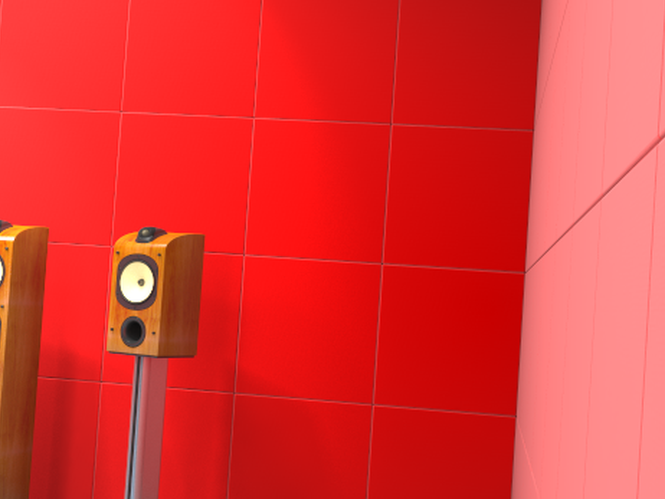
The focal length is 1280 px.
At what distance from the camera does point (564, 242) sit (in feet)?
7.18

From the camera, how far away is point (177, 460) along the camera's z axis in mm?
4594

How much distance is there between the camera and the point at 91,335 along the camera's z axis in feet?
15.3

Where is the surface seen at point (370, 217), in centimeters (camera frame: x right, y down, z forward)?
(13, -11, 456)

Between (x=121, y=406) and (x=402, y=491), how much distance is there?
3.47ft

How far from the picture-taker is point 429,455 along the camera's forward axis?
4492 mm

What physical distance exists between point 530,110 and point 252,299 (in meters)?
1.19

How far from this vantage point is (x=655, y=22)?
1076 millimetres

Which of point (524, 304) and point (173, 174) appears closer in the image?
point (524, 304)

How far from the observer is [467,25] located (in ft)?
14.9

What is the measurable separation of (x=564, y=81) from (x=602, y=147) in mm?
1030

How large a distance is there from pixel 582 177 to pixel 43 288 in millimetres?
2845

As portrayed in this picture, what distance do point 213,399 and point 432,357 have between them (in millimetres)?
800

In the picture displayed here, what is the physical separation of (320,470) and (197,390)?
1.73 feet

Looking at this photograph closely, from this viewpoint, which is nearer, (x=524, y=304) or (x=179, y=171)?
(x=524, y=304)

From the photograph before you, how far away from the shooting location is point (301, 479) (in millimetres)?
4538

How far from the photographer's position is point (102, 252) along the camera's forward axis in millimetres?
4666

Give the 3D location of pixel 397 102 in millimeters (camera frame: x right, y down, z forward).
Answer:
(232, -523, 4562)

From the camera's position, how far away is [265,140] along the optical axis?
461 cm

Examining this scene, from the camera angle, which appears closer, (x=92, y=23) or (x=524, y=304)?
(x=524, y=304)

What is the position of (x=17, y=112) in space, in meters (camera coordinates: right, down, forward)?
(-1.18, -0.51, 4.73)
